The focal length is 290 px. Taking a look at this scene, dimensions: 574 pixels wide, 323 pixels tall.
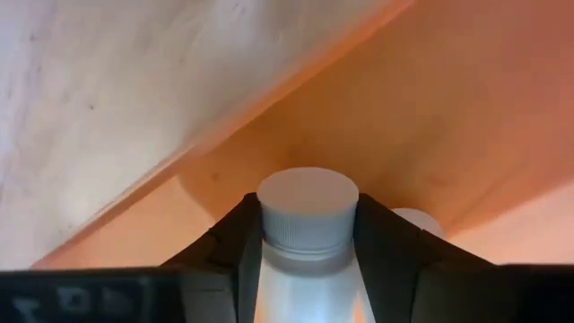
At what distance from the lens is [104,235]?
144mm

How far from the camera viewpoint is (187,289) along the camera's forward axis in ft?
0.132

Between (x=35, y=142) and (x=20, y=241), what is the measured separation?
0.204 ft

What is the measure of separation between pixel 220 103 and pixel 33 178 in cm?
9.3

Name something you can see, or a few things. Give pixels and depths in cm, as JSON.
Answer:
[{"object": "white pill bottle", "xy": [307, 270], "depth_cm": 9.6}]

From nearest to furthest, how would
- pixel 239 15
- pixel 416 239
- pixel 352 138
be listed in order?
pixel 416 239 → pixel 239 15 → pixel 352 138

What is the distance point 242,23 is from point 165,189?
0.078m

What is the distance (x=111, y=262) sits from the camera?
0.152 metres

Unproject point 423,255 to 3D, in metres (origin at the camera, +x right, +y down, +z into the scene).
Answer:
(0.030, 0.020, 0.062)

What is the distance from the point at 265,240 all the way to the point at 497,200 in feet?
0.350

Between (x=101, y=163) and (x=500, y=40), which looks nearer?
(x=500, y=40)

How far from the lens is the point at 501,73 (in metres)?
0.105

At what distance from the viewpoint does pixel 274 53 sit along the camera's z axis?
103 mm

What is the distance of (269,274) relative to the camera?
10.2 cm

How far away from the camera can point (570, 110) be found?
11.1 centimetres

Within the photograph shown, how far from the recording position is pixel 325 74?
106 millimetres

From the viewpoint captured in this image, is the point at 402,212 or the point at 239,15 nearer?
the point at 239,15

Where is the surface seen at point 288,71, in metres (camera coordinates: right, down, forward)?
(0.002, -0.032, 0.106)
